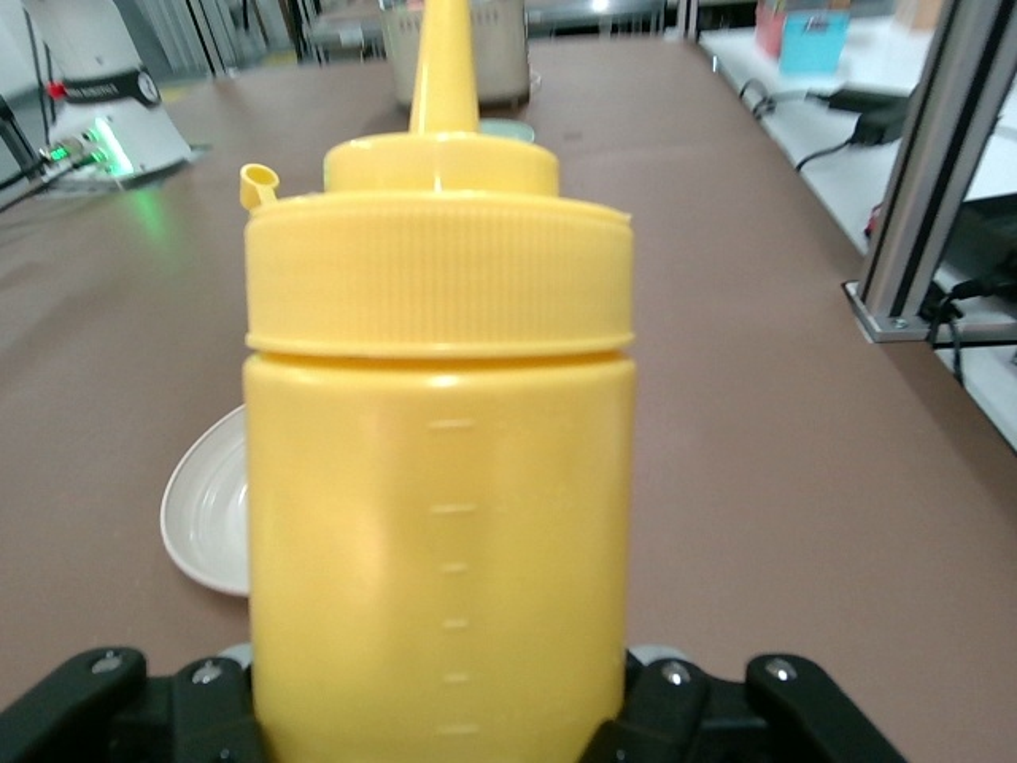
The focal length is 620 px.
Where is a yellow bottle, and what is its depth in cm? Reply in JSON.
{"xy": [439, 372], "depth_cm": 7.5}
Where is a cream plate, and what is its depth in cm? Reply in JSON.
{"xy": [202, 517], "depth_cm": 40.8}
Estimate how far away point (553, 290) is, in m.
0.080
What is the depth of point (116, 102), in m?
0.933
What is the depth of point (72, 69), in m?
0.900
